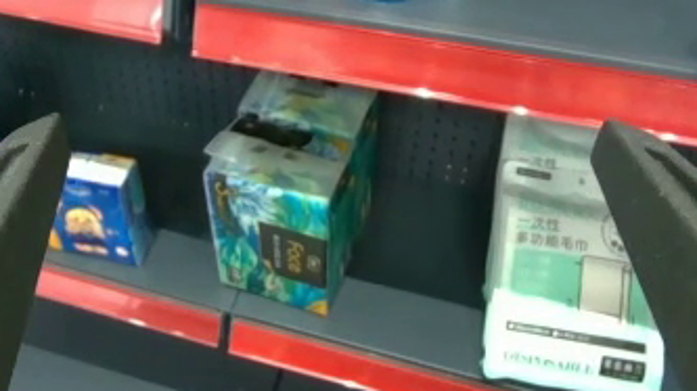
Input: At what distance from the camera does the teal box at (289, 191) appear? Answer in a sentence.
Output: It's about 0.63 m away.
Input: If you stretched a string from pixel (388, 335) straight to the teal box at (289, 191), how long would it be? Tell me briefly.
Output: Best guess: 0.21 m.
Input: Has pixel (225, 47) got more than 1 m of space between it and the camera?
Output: no
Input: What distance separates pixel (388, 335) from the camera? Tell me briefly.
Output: 0.74 m.
